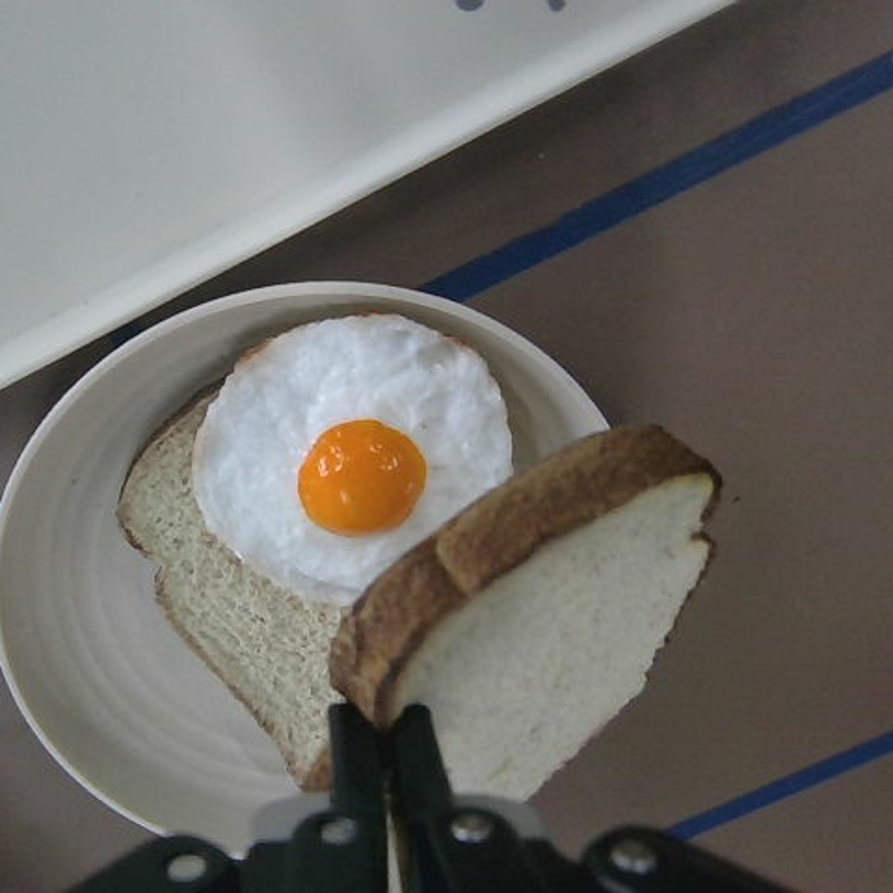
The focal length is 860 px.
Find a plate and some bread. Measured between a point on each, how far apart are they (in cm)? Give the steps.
Plate: pixel (118, 698), depth ~ 28.5 cm
Bread: pixel (523, 624), depth ~ 15.5 cm
Difference across the image ~ 11.6 cm
Depth difference = 28.5 - 15.5 = 13.0 cm
Straight-line distance = sqrt(difference across the image**2 + depth difference**2) = sqrt(11.6**2 + 13.0**2) = 17.4 cm
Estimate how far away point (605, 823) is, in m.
0.33
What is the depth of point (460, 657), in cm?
15.1
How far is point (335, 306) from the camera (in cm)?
23.7
